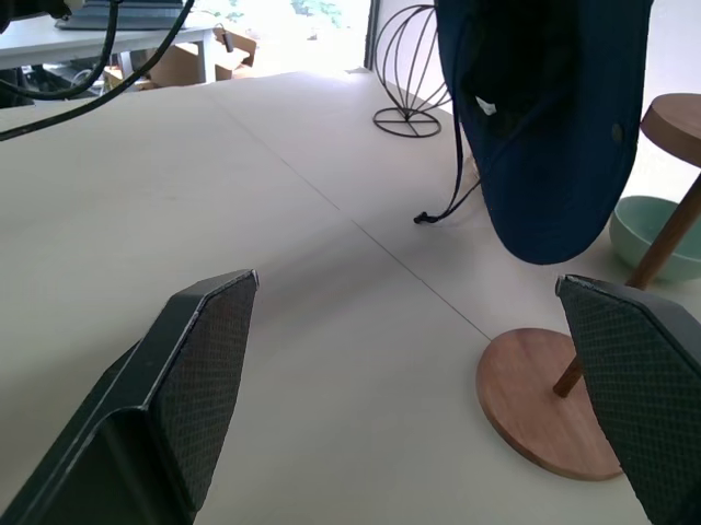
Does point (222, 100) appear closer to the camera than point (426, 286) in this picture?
No
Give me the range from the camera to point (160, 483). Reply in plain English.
Along the camera's viewing axis, point (160, 483) is 6.2 cm out.
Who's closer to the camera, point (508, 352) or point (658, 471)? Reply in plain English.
Looking at point (508, 352) and point (658, 471), the camera sits closer to point (658, 471).
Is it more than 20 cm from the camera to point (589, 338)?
No
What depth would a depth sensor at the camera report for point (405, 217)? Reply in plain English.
Point (405, 217) appears at a camera distance of 52.5 cm.
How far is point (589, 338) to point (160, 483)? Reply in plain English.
Measured point to point, point (589, 338) and point (160, 483) are 8.5 cm apart.
